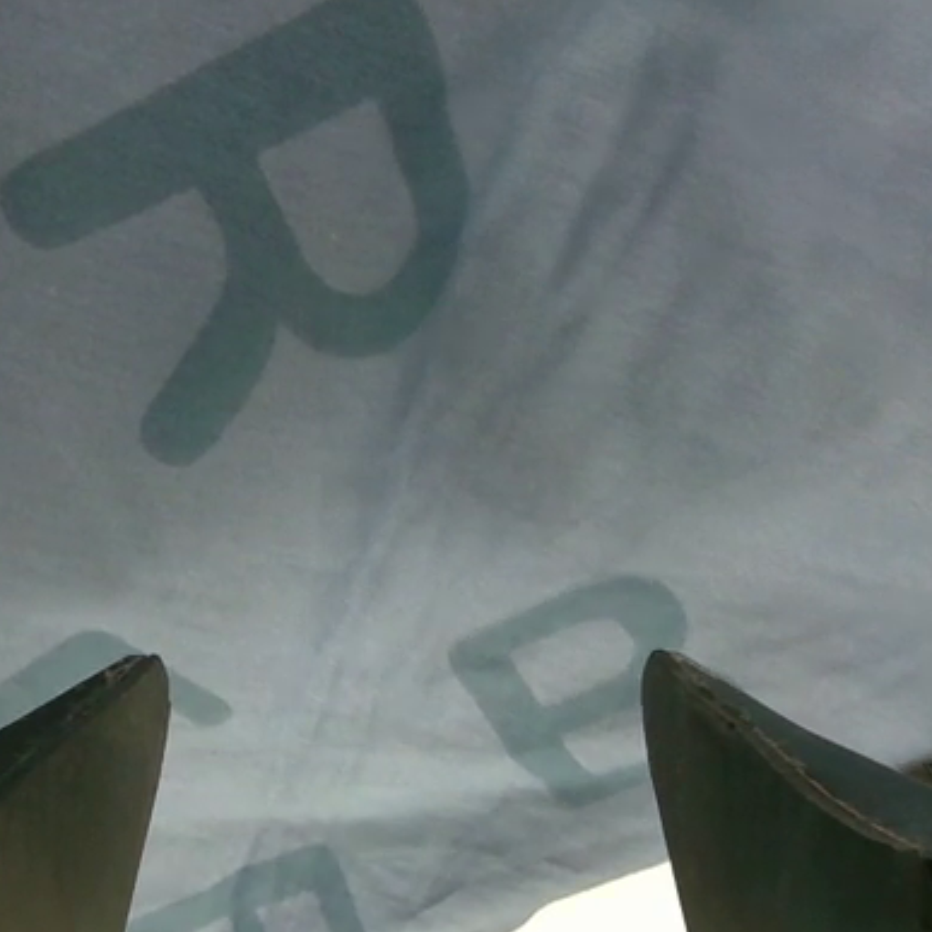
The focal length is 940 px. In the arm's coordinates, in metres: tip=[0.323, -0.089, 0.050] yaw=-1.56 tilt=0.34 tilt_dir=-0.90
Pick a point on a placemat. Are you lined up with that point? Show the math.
Placemat: pixel (408, 408)
Spot straight below the gripper: (356, 552)
Gap right in the picture ≈ 0.010 m
Gap up in the picture ≈ 0.030 m
Picture right, in the arm's axes = (cos(yaw), sin(yaw)) = (cos(-1.56), sin(-1.56)) = (0.011, -1.000)
Picture up, in the arm's axes = (-sin(yaw), cos(yaw)) = (1.000, 0.011)
Move = gap right × picture right + gap up × picture up = 0.010 × (0.011, -1.000) + 0.030 × (1.000, 0.011) = (0.030, -0.010) m
Goal = tip + move = (0.323, -0.089) + (0.030, -0.010) = (0.353, -0.099) m
Length of the move = √(0.030² + (-0.010)²) = 0.032 m
Lined up (within 0.02 m)? 0.032 ≥ 0.02, so no
